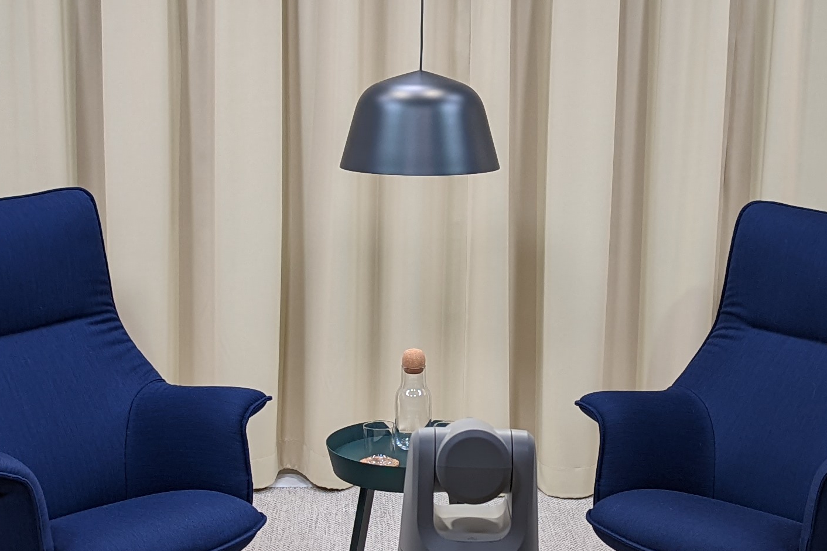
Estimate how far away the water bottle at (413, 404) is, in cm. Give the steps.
Endpoints: (404, 350), (404, 447)
Actual size ≈ 24.8 cm
Size in the image = 447 - 350 = 97 px
Focal length ≈ 1660 px
Distance = focal length × actual size / size in the image = 1660 × 24.8 / 97 = 424.4 cm
